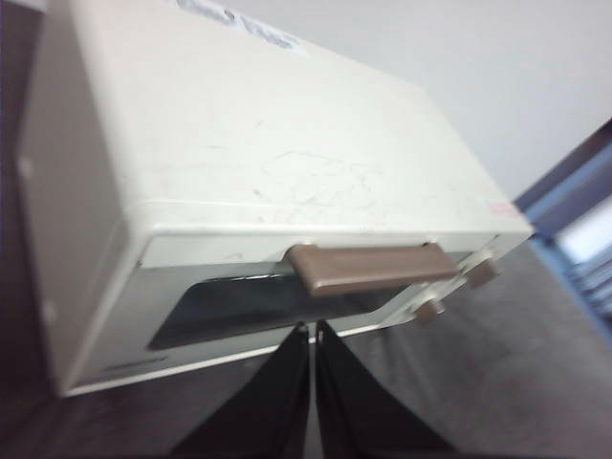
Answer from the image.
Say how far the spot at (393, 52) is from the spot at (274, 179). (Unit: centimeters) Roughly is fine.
61 cm

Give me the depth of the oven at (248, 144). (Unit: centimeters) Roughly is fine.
23 cm

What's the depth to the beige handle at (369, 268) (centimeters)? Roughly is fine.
25 cm

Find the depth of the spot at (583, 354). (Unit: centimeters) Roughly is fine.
78 cm

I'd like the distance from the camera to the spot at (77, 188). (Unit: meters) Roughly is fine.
0.22 m

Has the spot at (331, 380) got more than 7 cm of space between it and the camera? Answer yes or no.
Yes

